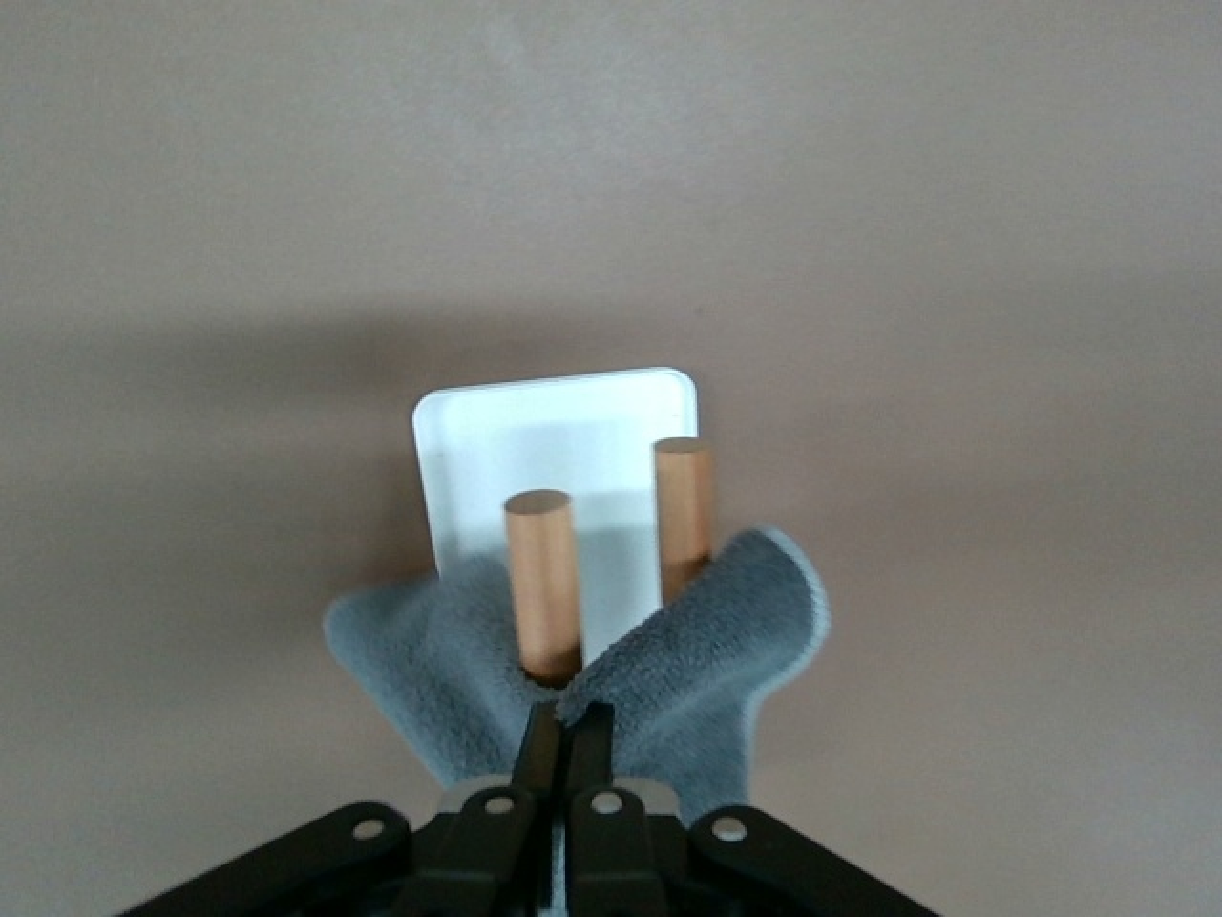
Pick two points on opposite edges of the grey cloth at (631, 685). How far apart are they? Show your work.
Actual size ≈ 12.0 cm
Endpoints: (384, 713), (802, 667)
Size in pixels = √((802 − 384)² + (713 − 667)²) = 421 px
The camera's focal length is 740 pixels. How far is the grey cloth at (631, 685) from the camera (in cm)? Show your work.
Depth = focal length × actual size ÷ size in pixels = 740 × 12.0 ÷ 421 = 21.1 cm
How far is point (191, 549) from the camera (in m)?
0.271
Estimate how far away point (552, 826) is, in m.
0.131
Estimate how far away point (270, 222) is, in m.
0.244
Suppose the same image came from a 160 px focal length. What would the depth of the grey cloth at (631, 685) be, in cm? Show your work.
Depth = focal length × actual size ÷ size in pixels = 160 × 12.0 ÷ 421 = 4.6 cm
